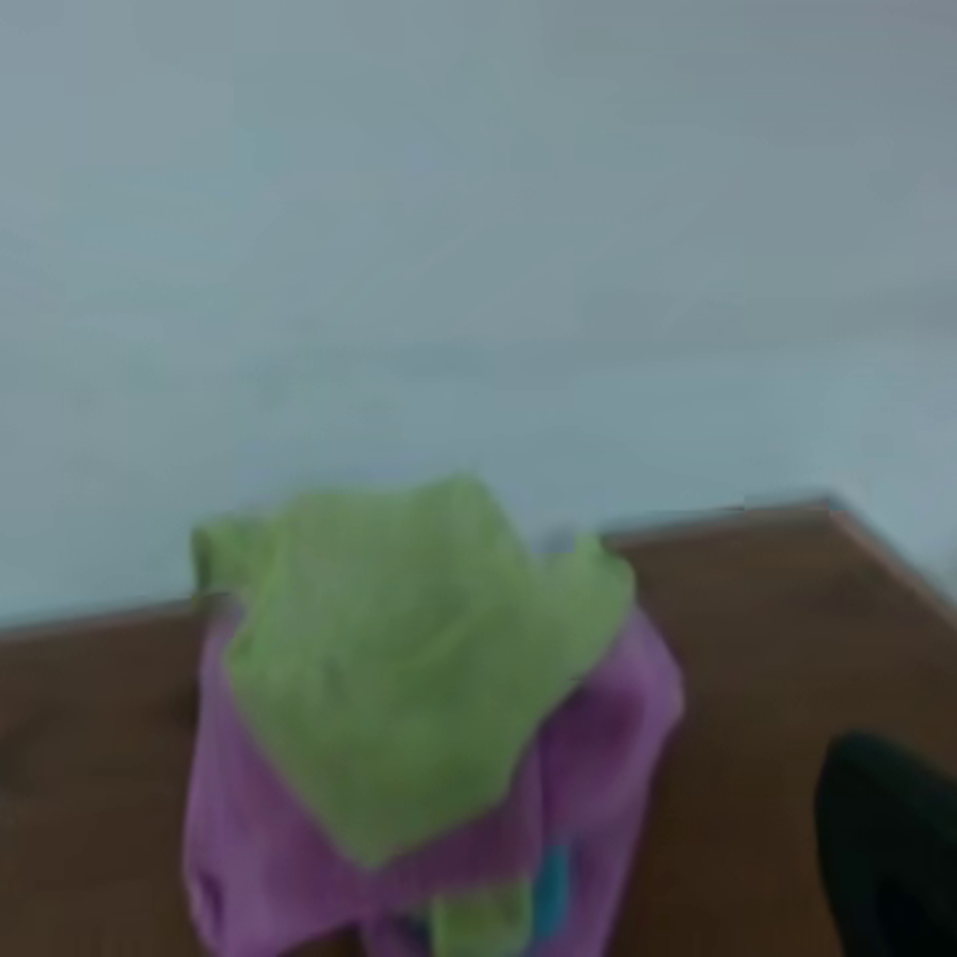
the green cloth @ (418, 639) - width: 16.0 cm.
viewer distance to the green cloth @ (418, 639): 33.4 cm.
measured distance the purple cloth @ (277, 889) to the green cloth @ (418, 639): 11.4 cm.
